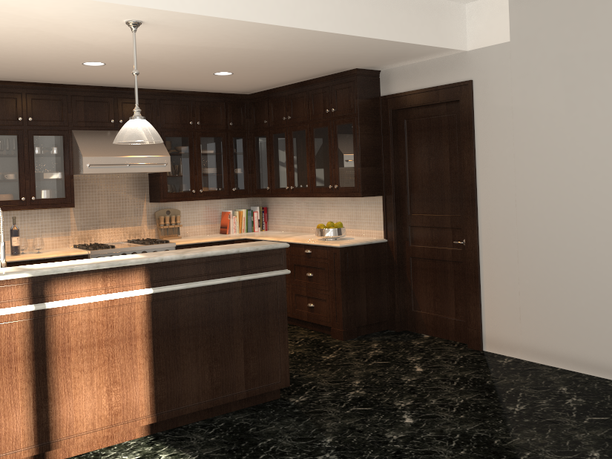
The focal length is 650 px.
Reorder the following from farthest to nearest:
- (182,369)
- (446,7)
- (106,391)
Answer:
(446,7), (182,369), (106,391)

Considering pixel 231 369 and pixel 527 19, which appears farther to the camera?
pixel 527 19

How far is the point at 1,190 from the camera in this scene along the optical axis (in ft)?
20.6

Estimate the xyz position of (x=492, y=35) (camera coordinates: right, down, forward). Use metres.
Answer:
(1.56, -1.62, 5.34)

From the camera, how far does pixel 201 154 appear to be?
7515 millimetres

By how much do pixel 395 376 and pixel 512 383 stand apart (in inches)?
33.8

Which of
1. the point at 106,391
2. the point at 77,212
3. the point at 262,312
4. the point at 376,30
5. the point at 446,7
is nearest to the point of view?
the point at 106,391

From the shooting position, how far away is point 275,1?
4.36m

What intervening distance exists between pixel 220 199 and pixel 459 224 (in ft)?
10.6

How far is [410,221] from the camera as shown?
6392 mm

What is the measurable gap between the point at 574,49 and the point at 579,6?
1.02ft

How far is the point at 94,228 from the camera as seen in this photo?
711cm

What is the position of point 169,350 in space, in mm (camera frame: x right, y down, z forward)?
(-841, 741, 4108)

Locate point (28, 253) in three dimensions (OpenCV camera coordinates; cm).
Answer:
(-274, 23, 653)

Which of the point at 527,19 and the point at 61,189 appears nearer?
the point at 527,19

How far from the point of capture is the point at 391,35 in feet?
16.5

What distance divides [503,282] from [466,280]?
1.52 ft

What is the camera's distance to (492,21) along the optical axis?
5336mm

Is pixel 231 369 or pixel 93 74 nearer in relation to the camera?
pixel 231 369

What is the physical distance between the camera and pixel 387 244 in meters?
6.55

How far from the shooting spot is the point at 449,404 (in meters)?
4.44

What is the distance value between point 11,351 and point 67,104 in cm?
368

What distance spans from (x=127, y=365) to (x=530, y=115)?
3515 millimetres
